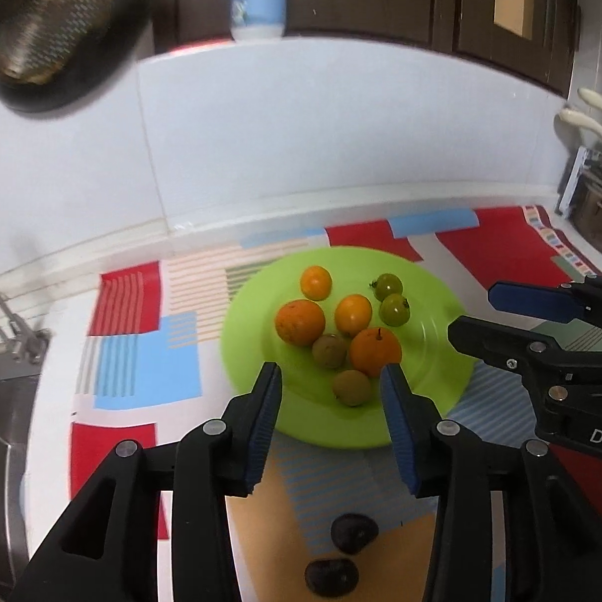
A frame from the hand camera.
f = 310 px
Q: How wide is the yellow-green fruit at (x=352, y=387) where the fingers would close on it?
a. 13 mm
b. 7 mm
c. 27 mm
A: c
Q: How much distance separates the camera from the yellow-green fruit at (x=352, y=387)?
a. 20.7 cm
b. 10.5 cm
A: a
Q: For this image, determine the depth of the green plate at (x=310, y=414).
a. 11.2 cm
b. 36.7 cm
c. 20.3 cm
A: c
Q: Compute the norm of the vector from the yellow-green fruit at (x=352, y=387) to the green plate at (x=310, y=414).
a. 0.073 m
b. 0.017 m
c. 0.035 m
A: c
